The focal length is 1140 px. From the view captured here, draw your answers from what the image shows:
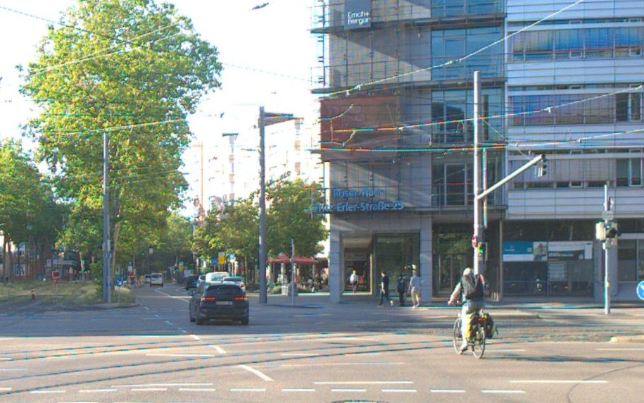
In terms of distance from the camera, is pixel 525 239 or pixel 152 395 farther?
pixel 525 239

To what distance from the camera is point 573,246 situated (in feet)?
208

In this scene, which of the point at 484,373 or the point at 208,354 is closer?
the point at 484,373

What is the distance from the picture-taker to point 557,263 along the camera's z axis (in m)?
63.6

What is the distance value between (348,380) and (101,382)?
148 inches

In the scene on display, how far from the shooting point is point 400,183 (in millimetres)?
64219

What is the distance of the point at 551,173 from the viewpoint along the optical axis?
6171 centimetres

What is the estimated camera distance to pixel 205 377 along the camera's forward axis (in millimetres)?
17597

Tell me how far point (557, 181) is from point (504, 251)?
4859 millimetres

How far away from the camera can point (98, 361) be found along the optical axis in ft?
68.6

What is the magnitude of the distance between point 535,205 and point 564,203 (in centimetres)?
147

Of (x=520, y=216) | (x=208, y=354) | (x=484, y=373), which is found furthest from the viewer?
(x=520, y=216)

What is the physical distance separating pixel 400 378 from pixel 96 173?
5175 centimetres

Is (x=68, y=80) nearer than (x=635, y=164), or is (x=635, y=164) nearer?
(x=635, y=164)

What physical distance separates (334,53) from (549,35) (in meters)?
11.8

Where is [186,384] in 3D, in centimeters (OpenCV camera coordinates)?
(-197, 254, 1635)

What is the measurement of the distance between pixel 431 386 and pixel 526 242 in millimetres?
48369

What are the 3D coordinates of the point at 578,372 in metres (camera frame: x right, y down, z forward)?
(4.16, 2.65, 18.80)

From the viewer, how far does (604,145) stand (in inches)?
2423

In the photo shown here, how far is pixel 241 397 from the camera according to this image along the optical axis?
48.3 feet

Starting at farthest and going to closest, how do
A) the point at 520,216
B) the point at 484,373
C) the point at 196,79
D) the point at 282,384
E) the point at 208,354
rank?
the point at 196,79, the point at 520,216, the point at 208,354, the point at 484,373, the point at 282,384

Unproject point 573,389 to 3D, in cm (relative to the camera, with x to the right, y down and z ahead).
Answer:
(353, 253, 1627)

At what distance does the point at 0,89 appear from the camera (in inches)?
1082
